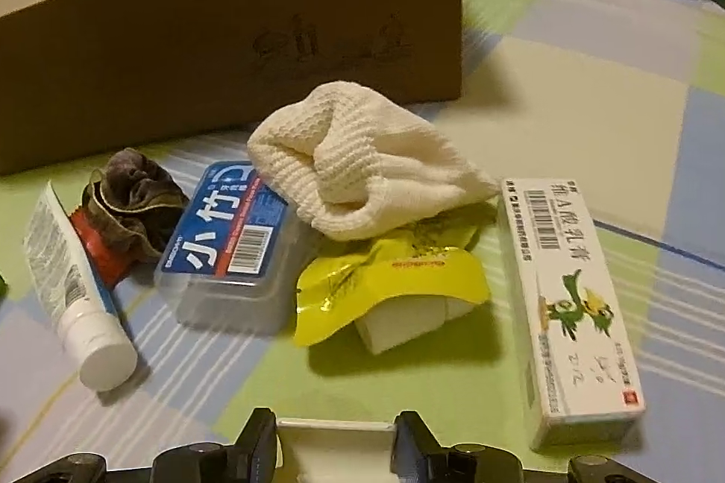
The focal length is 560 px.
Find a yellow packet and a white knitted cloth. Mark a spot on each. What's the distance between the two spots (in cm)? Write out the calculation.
Yellow packet: pixel (425, 257), depth ≈ 22.2 cm
White knitted cloth: pixel (363, 166), depth ≈ 22.4 cm
Gap across the image ≈ 4.5 cm
Depth gap = 22.4 - 22.2 = 0.2 cm
Total distance = sqrt(gap across the image^2 + depth gap^2) = sqrt(4.5^2 + 0.2^2) = 4.5 cm
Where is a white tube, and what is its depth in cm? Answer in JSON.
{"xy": [73, 297], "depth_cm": 23.2}
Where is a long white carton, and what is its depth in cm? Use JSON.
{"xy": [574, 348], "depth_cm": 18.9}
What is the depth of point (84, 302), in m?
0.229
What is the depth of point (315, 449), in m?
0.140
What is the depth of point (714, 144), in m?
0.284
